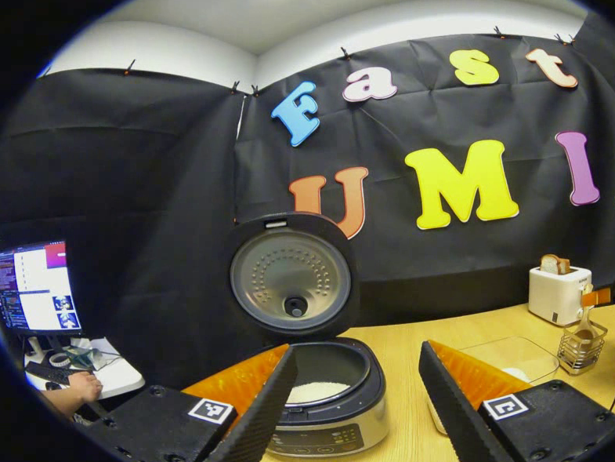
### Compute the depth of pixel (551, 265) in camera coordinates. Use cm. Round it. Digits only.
41

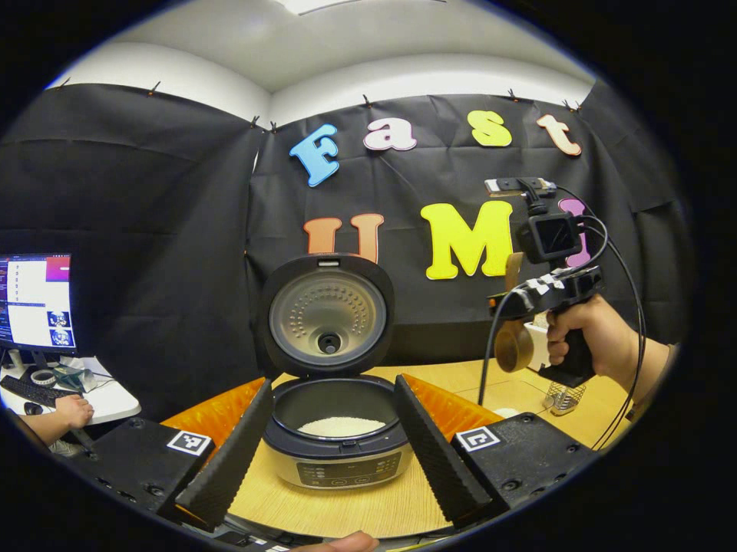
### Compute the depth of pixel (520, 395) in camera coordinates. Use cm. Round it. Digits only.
45

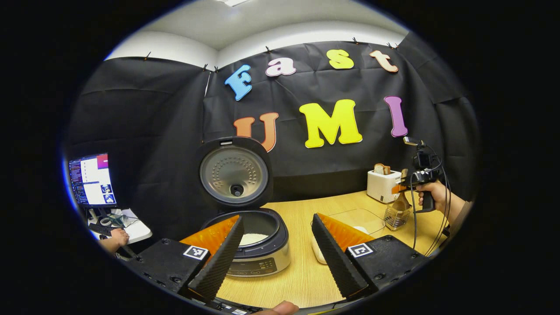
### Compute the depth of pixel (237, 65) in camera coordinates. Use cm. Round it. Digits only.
89

